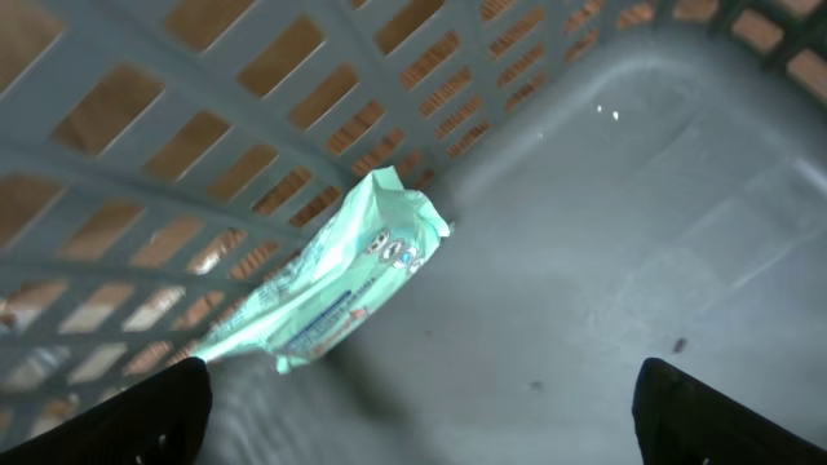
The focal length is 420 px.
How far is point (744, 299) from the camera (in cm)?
19.4
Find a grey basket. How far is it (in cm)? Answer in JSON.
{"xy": [646, 233], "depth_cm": 21.1}
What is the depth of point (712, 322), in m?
0.20
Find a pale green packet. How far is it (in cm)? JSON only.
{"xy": [330, 291], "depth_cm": 19.4}
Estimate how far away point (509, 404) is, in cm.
21.7
